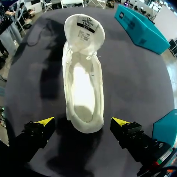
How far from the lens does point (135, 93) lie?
0.246 m

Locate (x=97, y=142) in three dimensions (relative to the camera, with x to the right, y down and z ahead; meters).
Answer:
(0.030, 0.165, 0.193)

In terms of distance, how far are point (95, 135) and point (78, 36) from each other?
0.829 ft

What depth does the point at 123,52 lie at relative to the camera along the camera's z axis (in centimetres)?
28.8

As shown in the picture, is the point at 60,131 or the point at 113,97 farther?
the point at 113,97

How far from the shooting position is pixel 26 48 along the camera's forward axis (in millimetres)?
248

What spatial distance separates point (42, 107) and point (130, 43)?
47.9cm

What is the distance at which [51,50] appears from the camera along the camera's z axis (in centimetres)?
25.4

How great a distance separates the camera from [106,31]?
1.052ft

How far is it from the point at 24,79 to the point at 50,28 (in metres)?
0.308

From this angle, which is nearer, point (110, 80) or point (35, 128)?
point (35, 128)

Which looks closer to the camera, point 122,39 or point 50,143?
point 50,143

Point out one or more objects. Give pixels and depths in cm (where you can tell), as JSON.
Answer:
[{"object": "white shoe", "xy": [82, 81]}, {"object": "tabletop", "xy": [133, 74], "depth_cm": 26.5}]

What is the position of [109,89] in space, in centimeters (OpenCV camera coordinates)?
(6.5, 0.3, 23.7)

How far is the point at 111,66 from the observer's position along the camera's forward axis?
26.0 centimetres

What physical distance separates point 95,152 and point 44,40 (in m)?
0.491

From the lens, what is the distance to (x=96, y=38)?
0.114m

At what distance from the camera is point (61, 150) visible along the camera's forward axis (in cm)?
17.4
